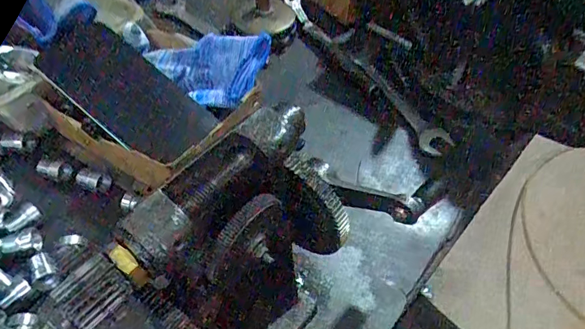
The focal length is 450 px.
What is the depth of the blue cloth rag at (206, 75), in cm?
41.6
